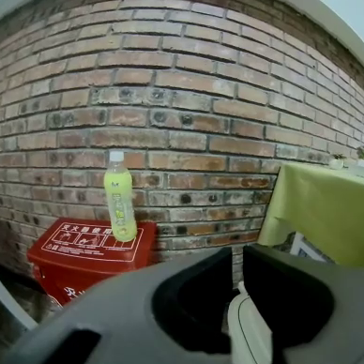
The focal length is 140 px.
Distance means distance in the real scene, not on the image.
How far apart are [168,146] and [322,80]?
692 mm

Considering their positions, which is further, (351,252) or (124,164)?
(124,164)

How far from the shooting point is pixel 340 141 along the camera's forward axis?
1.246 feet

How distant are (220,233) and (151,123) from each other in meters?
0.426

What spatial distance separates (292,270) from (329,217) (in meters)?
0.333

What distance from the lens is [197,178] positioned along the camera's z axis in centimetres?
43.8

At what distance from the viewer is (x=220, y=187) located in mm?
444

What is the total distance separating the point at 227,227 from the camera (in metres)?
0.484

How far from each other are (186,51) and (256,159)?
0.412 m

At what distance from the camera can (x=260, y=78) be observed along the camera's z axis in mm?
349

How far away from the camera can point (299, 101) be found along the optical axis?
1.170ft

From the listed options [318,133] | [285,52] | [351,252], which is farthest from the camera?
[318,133]

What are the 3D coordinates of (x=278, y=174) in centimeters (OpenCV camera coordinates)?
(34.3, -2.9, 43.1)

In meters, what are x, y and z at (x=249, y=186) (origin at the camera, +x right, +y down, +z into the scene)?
(0.225, 0.015, 0.443)

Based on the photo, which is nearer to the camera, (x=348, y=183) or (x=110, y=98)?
(x=348, y=183)

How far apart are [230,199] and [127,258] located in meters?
0.341

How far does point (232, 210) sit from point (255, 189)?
0.112 metres

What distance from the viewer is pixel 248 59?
0.335 m

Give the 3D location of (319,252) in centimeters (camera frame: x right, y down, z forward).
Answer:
(36.9, 21.2, 25.1)

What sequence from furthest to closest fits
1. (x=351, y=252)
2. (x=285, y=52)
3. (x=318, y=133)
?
(x=318, y=133) → (x=285, y=52) → (x=351, y=252)

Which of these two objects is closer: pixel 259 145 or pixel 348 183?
pixel 348 183

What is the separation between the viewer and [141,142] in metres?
0.412

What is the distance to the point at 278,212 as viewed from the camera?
0.411 metres
